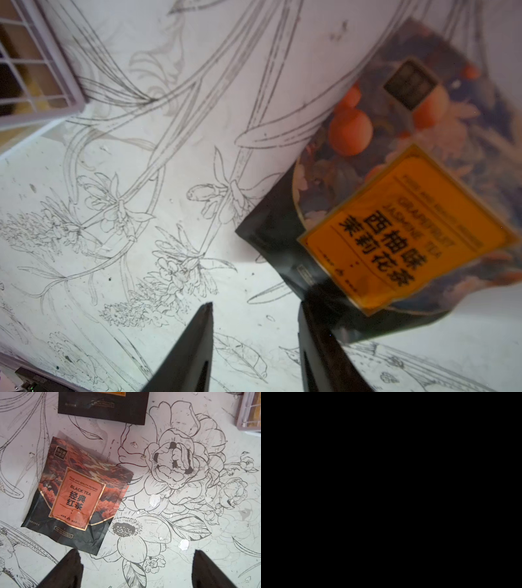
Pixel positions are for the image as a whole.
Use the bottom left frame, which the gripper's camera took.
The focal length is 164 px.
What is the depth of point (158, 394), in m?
0.15
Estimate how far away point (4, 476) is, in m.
0.15
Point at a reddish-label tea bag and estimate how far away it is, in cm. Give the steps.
Pixel: (78, 495)
Edge pixels: (55, 540), (95, 452)
Size in the image = √((95 − 55)² + (540 − 452)²) = 97 px
True size ≈ 9.0 cm
Depth = focal length × true size / size in the image = 164 × 9.0 / 97 = 15.2 cm
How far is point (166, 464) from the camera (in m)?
0.16
